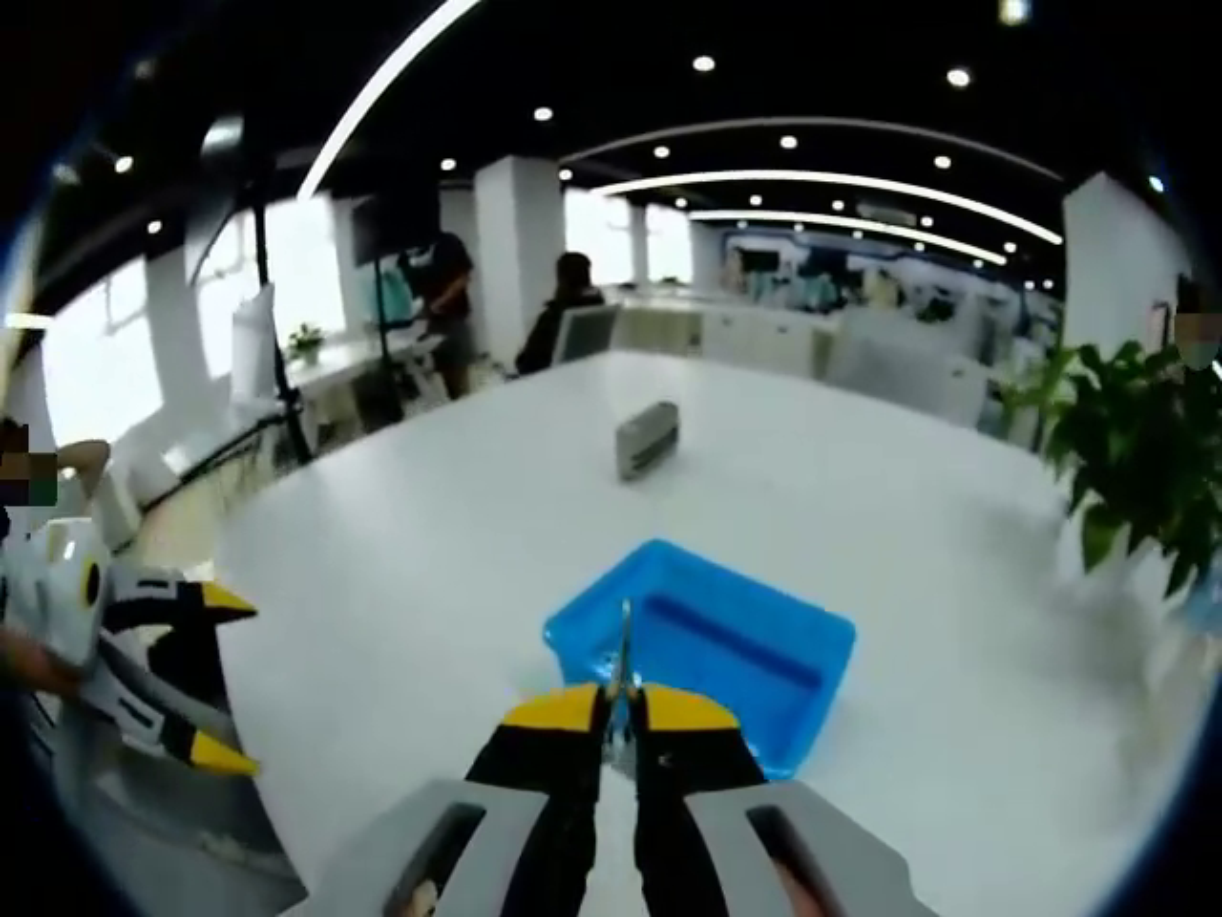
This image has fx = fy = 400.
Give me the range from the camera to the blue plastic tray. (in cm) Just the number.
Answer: 25.8
